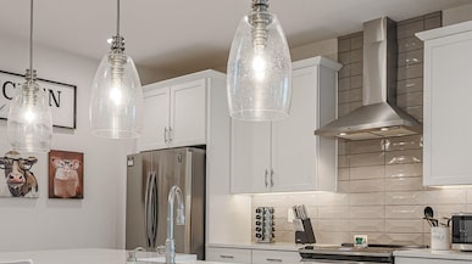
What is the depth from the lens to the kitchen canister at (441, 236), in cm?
382.8
